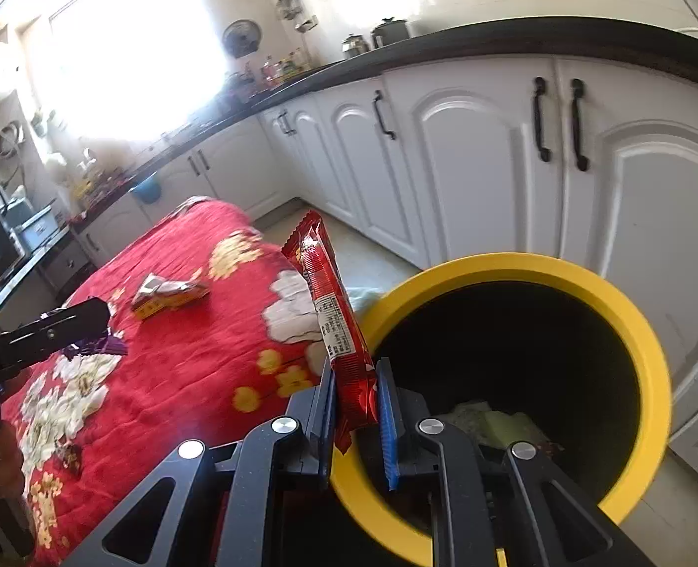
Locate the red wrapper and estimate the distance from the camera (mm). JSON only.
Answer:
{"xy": [335, 324], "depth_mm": 118}

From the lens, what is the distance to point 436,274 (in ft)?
0.942

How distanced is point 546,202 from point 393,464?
0.482m

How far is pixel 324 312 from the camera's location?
12.1 cm

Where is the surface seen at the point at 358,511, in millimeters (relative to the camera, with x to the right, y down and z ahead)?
(5, 137, 146)

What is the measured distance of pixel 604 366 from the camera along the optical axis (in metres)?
0.193

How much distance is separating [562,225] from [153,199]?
5.743ft

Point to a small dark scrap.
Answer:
(71,458)

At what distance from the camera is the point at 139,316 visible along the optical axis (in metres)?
0.306

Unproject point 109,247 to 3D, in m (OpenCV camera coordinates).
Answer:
(-1.394, -0.220, 1.358)

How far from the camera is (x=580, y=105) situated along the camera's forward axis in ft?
0.810

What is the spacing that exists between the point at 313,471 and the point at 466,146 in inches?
22.17

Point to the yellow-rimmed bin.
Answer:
(647,364)

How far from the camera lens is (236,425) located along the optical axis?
180mm

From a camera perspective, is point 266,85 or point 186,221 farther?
point 266,85

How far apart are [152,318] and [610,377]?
1.565 ft

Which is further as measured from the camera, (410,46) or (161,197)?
(161,197)

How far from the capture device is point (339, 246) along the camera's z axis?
4.452 ft

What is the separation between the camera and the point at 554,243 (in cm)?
42.5

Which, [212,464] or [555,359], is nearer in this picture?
[212,464]
